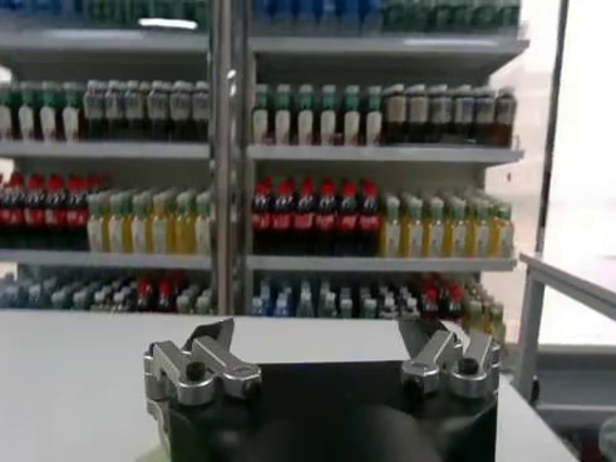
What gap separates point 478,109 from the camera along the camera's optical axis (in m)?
1.313

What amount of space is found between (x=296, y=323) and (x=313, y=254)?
727 millimetres

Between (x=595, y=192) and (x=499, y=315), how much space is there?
3.219 feet

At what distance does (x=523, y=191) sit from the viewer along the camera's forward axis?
67.46 inches

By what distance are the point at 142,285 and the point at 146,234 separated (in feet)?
0.619

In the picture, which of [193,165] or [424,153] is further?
[193,165]

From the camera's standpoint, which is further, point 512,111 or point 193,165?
point 193,165

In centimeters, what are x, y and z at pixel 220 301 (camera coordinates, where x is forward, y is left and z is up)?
(125.0, 26.4, -21.3)

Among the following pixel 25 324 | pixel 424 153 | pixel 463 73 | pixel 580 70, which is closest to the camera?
pixel 25 324

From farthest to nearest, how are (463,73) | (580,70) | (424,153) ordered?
1. (580,70)
2. (463,73)
3. (424,153)

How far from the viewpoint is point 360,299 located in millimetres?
1444

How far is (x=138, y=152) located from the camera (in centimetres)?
129.8

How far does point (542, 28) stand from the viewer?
1.669 meters

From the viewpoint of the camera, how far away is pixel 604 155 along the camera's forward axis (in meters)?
1.870

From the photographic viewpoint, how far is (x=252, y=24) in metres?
1.312

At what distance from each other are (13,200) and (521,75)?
6.347 feet

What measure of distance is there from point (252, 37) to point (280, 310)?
0.874 meters

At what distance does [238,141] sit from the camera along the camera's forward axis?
4.254ft

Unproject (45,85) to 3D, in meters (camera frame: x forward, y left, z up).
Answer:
(1.330, 0.841, 0.464)

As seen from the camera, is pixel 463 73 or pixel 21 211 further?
pixel 463 73

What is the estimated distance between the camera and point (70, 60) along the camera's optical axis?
1.506 metres

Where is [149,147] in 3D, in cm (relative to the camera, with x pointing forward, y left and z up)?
(129.6, 49.2, 25.9)

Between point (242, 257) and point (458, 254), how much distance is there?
2.300 ft
